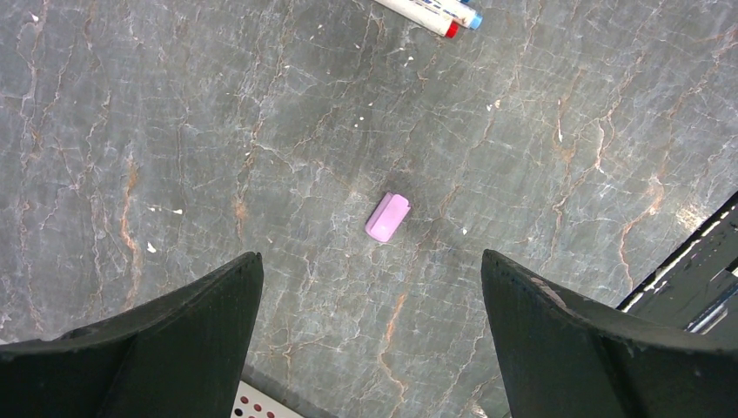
How far away from the viewer does the loose pink cap seen at column 388, row 217 sit?
Around 314 mm
How far does the camera sit from point column 321, row 329?
Around 363 mm
distance from point column 321, row 329 to the loose pink cap seen at column 388, row 217?
Around 135 mm
what depth is point column 702, row 286 at
Around 337 mm
I'd like the distance from the camera to point column 148, row 173.
Around 329 mm
Camera-to-point column 650, row 35 range?
Around 286 mm
